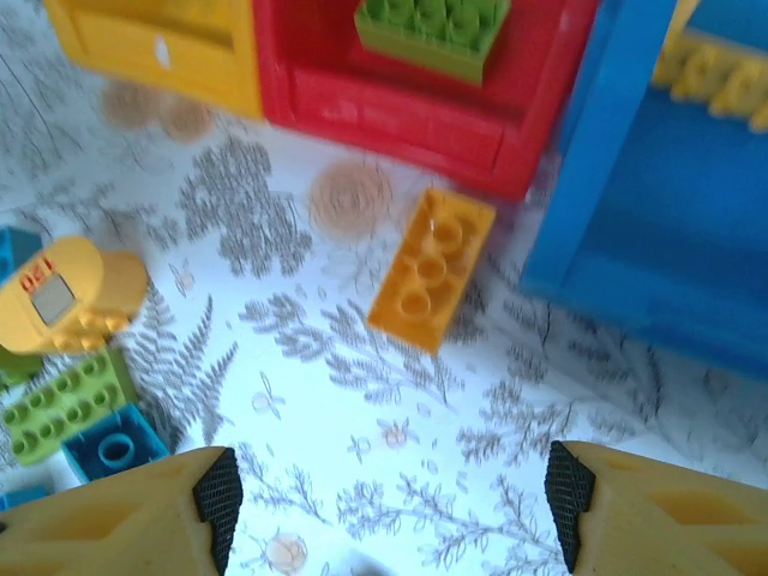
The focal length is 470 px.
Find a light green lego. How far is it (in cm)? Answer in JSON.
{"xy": [97, 387], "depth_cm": 22.4}
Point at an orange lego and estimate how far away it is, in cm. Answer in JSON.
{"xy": [417, 303], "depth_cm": 19.0}
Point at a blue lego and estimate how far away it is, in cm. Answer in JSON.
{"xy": [121, 443], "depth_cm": 21.0}
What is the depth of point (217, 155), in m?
0.245
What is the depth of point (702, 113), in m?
0.198
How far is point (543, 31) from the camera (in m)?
0.218
